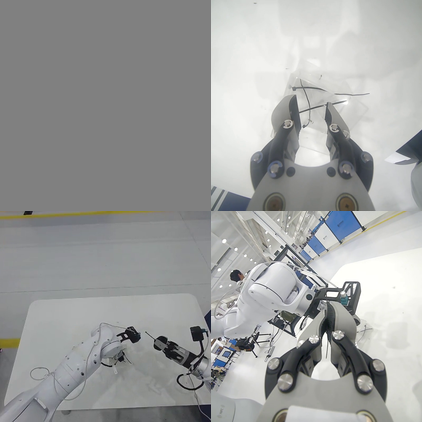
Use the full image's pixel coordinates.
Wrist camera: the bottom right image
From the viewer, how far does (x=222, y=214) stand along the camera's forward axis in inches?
127.77

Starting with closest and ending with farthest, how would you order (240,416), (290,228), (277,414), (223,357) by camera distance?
(277,414) → (240,416) → (223,357) → (290,228)

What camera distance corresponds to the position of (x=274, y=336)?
3.773 metres

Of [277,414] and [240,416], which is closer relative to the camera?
[277,414]

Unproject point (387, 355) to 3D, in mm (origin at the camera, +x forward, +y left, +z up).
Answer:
(236, -163, -89)

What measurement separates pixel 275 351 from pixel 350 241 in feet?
14.269

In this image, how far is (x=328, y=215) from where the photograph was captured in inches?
133.28

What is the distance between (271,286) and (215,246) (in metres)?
5.980

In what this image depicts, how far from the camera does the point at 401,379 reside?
194mm

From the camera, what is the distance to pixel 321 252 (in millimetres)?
5142

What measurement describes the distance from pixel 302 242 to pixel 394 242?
5064 millimetres

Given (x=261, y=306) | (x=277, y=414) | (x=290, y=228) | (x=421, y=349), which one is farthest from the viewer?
(x=290, y=228)

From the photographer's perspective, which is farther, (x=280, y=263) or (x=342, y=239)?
(x=342, y=239)

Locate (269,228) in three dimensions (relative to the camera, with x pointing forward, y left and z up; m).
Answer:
(3.876, 1.817, 3.382)

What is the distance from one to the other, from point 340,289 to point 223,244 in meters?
6.253

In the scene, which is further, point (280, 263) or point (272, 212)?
point (272, 212)

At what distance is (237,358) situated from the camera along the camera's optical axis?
16.447 feet

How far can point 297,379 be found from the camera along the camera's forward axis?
66mm

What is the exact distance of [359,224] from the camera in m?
3.041

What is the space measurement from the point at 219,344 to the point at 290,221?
251.05 inches

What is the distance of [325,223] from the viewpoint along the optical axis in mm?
3744

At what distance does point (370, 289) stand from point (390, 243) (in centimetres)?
205.8

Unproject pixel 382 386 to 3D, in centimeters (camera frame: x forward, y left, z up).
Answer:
(6.0, -3.9, -4.1)
